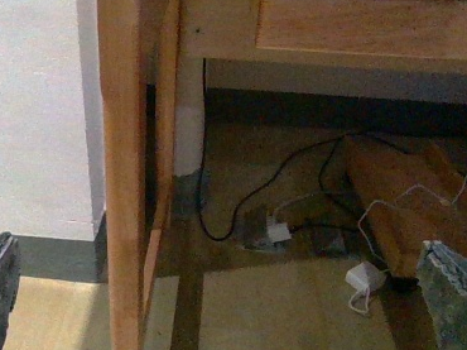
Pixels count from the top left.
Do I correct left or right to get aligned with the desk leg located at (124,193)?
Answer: left
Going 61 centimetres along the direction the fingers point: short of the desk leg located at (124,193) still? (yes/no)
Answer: no
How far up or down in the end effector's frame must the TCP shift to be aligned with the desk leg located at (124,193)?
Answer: down by 23.6 centimetres
